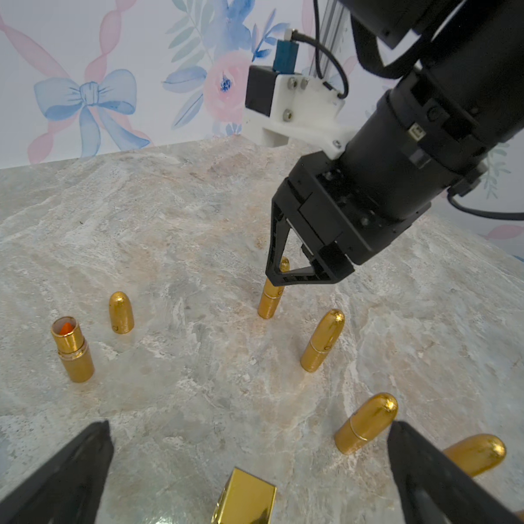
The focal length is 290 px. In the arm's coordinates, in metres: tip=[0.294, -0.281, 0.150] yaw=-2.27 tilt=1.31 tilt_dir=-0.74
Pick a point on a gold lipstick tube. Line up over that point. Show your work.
Gold lipstick tube: pixel (74, 352)
Spot straight below the gripper: (227, 491)
Gap right in the image ≈ -0.110 m
Gap up in the image ≈ 0.080 m
Image right, in the arm's axes = (cos(yaw), sin(yaw)) = (cos(-2.27), sin(-2.27)) = (-0.644, -0.765)
Image up, in the arm's axes = (-sin(yaw), cos(yaw)) = (0.765, -0.644)
Move = gap right * image right + gap up * image up = -0.110 * (-0.644, -0.765) + 0.080 * (0.765, -0.644) = (0.132, 0.033) m
Target = tip + move = (0.294, -0.281) + (0.132, 0.033) = (0.426, -0.248) m
Distance to move = sqrt(0.132^2 + 0.033^2) = 0.136 m
Already lined up (within 0.02 m)? 0.136 >= 0.02, so no
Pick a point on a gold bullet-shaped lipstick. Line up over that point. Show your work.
Gold bullet-shaped lipstick: pixel (374, 417)
Spot straight below the gripper: (227, 491)
Gap right in the image ≈ 0.099 m
Gap up in the image ≈ 0.045 m
Image right, in the arm's axes = (cos(yaw), sin(yaw)) = (cos(-2.27), sin(-2.27)) = (-0.644, -0.765)
Image up, in the arm's axes = (-sin(yaw), cos(yaw)) = (0.765, -0.644)
Move = gap right * image right + gap up * image up = 0.099 * (-0.644, -0.765) + 0.045 * (0.765, -0.644) = (-0.029, -0.105) m
Target = tip + move = (0.294, -0.281) + (-0.029, -0.105) = (0.265, -0.386) m
Distance to move = sqrt((-0.029)^2 + (-0.105)^2) = 0.109 m
Already lined up (within 0.02 m)? 0.109 >= 0.02, so no
